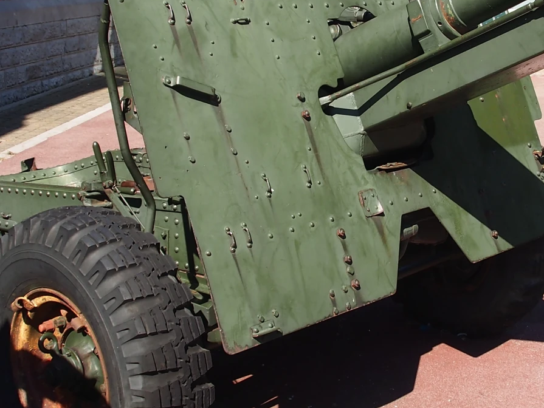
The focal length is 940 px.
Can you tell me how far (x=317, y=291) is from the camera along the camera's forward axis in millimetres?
3375

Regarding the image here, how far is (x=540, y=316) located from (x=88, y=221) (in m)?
2.83

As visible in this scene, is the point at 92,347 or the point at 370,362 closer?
the point at 92,347

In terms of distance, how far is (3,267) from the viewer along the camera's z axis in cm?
338

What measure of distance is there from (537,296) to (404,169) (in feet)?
3.71

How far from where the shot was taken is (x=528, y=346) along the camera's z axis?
15.2 feet

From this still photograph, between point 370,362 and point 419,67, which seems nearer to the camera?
point 419,67

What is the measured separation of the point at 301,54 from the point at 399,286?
69.3 inches

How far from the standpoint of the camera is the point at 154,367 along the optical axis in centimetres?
299

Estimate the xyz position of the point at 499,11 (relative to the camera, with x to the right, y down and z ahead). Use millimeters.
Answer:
(817, -694, 3276)

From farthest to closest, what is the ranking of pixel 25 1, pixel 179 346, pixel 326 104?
pixel 25 1, pixel 326 104, pixel 179 346

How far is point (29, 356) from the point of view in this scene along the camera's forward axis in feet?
11.2

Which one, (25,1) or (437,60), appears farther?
(25,1)

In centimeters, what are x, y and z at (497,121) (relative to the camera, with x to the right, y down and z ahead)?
(106, -39, 432)

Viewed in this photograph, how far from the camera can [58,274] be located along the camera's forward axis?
318cm

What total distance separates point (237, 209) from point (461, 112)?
141cm

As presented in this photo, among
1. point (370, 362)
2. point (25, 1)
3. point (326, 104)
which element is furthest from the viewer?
point (25, 1)

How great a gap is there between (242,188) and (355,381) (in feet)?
4.62

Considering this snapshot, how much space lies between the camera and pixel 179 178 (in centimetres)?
324

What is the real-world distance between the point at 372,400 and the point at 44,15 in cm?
907

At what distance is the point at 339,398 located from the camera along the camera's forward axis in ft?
13.7

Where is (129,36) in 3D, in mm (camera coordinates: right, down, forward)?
(-497, -592, 3337)

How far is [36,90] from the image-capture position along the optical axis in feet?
39.4
